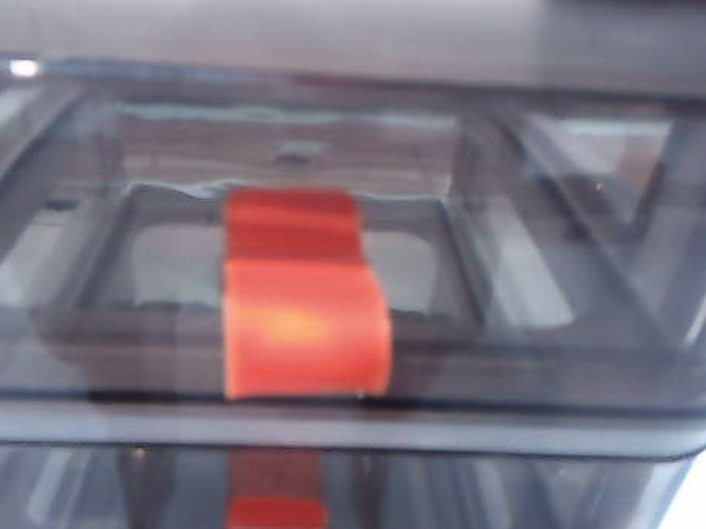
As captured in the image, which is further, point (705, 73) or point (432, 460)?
point (432, 460)

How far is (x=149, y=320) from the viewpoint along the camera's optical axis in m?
0.082

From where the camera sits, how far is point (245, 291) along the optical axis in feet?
0.231

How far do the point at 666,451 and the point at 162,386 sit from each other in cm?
6.7

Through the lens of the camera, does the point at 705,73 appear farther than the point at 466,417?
No

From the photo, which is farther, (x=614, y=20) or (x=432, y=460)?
(x=432, y=460)

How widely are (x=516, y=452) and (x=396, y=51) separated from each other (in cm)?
5.5

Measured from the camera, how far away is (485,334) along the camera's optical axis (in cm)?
8.6

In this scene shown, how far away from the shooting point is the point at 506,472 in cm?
9.6

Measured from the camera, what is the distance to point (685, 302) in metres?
0.085

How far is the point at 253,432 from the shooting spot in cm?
8.8

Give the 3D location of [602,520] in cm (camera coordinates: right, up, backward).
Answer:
(3.7, -3.8, -10.5)

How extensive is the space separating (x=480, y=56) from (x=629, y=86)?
0.048 ft

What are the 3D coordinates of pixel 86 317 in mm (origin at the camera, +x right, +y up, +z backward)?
(-32, -6, -82)

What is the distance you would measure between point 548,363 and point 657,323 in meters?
0.014

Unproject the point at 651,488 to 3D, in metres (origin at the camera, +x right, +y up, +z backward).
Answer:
(0.042, -0.032, -0.100)

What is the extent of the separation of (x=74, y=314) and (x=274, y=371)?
30 millimetres

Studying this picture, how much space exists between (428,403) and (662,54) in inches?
1.81

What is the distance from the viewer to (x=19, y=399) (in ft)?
0.274

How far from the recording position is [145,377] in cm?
8.4

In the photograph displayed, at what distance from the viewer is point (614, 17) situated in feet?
0.208
